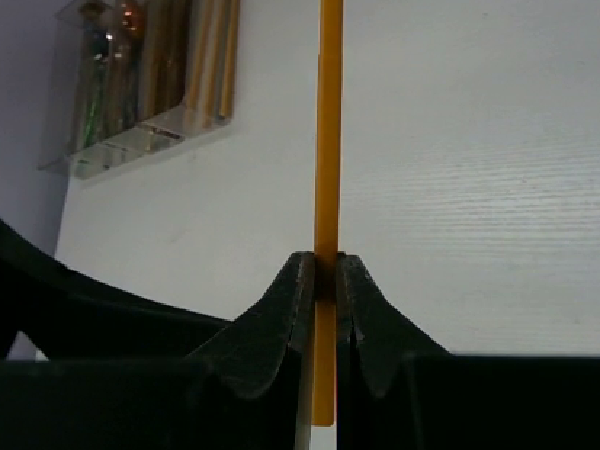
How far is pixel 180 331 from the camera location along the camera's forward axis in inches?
9.47

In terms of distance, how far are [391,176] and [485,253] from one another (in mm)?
96

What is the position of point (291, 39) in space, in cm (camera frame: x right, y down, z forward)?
(-0.8, -17.5, 53.2)

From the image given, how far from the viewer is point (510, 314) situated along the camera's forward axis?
1.128ft

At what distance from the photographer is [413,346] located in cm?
8.5

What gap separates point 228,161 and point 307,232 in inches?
5.36

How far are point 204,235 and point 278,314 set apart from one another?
47.4 centimetres

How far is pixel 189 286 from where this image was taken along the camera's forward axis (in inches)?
22.34

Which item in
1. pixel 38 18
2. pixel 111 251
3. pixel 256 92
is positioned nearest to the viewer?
pixel 256 92

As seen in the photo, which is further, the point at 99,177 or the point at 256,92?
the point at 99,177

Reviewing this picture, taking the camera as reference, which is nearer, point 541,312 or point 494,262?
point 541,312

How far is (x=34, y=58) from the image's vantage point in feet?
2.643

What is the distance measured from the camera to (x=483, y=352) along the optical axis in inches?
13.85

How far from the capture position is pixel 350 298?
0.346ft

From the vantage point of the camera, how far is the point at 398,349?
8.3 cm

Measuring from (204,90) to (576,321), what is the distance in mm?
433

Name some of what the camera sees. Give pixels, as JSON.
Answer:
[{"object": "thin orange stick", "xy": [330, 58]}]

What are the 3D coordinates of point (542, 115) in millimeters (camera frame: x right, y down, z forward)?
(153, -69, 350)
